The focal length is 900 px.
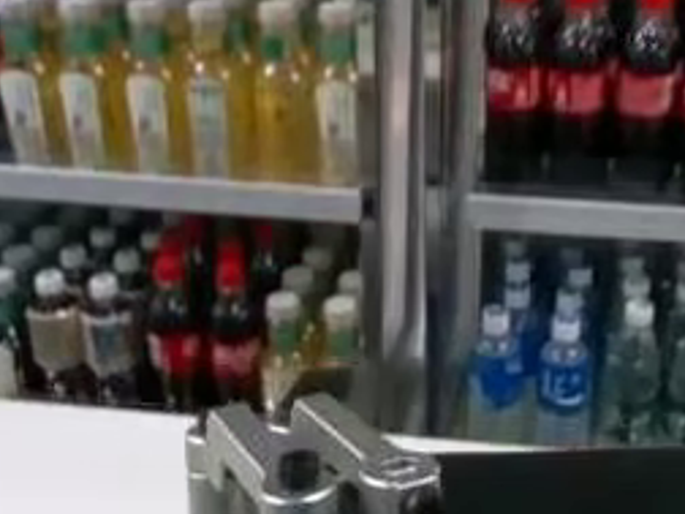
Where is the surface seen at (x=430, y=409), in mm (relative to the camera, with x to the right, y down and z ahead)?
(105, 173, 1053)

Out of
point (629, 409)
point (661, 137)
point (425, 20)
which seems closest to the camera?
point (425, 20)

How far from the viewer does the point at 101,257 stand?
1.25 metres

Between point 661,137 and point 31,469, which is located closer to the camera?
point 31,469

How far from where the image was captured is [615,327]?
101.4cm

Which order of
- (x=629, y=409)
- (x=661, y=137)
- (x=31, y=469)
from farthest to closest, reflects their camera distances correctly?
(x=629, y=409)
(x=661, y=137)
(x=31, y=469)

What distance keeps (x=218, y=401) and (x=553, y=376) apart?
1.365ft

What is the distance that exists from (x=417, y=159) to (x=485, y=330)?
0.865ft

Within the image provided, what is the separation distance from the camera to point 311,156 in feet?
3.38

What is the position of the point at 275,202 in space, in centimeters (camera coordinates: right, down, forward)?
(-6.8, -6.1, 102.9)

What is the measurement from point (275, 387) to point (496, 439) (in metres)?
0.27

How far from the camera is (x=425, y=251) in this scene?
90.2 centimetres

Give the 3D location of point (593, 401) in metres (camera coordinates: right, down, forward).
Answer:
(0.298, 0.172, 1.051)

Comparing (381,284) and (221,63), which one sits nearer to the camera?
(381,284)

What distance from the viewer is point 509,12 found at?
90.2 centimetres

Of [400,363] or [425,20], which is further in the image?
[400,363]

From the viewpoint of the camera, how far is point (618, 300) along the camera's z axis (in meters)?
1.04

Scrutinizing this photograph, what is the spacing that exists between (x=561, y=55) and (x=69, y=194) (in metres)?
0.58

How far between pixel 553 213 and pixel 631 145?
0.11m

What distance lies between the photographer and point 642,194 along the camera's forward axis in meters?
0.94

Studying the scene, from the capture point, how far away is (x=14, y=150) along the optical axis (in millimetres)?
1129

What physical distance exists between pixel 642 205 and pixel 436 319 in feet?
0.84

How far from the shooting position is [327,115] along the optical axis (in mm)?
997
